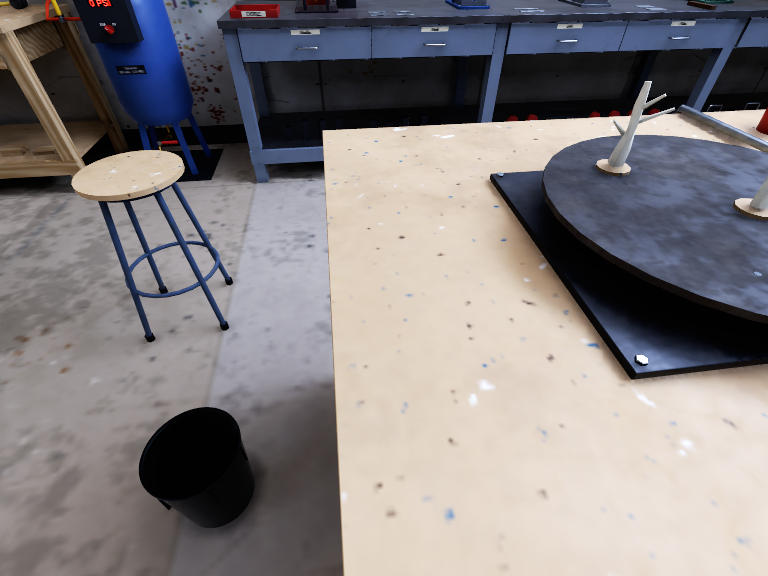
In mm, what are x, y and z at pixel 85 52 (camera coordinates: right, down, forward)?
(-1932, -1525, 2543)

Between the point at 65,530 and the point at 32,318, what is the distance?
1020 millimetres

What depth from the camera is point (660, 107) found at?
3.060 metres

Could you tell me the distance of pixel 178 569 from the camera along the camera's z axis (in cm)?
102.8

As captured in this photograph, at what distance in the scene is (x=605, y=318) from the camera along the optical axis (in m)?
0.448

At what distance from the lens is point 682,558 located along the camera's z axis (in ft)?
0.942

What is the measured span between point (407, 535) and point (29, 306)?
2.152 metres

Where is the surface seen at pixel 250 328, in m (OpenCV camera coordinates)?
(-0.561, 0.170, 1.650)

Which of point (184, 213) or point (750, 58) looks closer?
point (184, 213)

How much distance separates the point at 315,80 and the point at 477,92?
124.5 cm

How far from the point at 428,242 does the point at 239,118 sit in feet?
9.557

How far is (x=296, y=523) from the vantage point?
110.9 cm

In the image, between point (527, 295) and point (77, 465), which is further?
point (77, 465)

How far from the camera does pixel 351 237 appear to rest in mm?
585

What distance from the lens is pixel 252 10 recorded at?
2.006m

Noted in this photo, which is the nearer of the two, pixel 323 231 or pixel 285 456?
pixel 285 456

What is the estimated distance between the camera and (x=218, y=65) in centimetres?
271.4

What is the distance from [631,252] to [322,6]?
2.510 m

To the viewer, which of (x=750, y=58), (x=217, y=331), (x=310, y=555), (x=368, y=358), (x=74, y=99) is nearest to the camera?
(x=368, y=358)

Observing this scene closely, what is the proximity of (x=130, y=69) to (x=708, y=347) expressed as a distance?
2793 mm

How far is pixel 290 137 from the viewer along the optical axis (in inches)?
100.18

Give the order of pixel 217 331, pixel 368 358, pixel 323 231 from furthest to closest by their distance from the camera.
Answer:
pixel 323 231, pixel 217 331, pixel 368 358

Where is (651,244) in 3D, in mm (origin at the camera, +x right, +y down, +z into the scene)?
(319, -52, 469)
